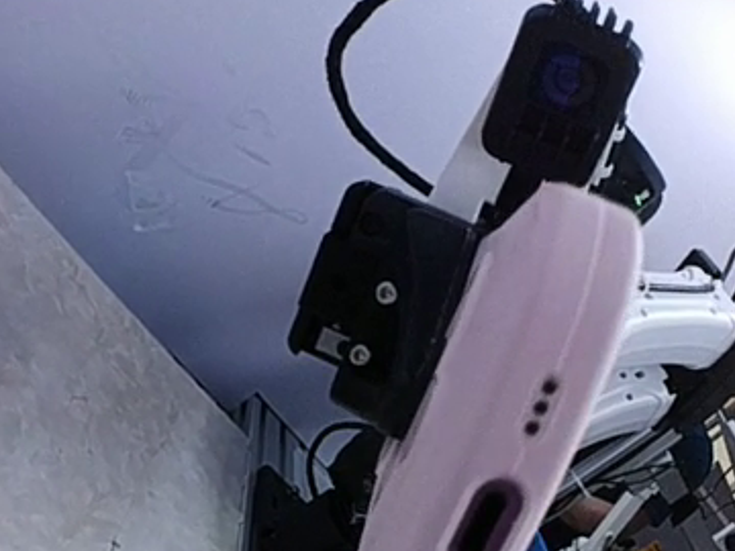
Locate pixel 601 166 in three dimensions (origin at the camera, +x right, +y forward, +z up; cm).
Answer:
(7.3, 21.6, 3.5)

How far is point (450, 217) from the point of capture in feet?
0.729

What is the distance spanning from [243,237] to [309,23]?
200mm

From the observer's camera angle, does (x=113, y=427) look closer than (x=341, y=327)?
No

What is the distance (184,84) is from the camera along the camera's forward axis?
1.955 feet

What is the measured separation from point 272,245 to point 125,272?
13.9 cm

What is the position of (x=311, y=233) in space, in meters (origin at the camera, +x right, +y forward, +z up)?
(-0.050, 0.653, 0.038)

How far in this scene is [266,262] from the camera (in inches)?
25.87

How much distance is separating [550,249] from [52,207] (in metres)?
0.622

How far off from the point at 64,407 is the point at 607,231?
0.394m

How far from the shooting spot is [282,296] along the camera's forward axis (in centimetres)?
66.9

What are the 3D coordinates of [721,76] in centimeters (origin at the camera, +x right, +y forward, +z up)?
(34.9, 63.9, 20.1)

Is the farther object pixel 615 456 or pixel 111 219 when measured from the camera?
pixel 615 456

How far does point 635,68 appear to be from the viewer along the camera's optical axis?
7.43 inches

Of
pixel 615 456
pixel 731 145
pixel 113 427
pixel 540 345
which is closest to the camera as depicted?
pixel 540 345

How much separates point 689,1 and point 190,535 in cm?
62.7

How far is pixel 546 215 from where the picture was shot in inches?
3.01

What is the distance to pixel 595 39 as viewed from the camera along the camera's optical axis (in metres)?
0.188

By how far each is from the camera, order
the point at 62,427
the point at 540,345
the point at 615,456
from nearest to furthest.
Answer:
the point at 540,345 < the point at 62,427 < the point at 615,456

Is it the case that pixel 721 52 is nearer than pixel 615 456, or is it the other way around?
pixel 721 52

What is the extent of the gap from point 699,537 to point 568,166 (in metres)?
0.747

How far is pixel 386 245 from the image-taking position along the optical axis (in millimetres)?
225

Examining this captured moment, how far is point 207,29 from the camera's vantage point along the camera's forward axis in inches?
22.91
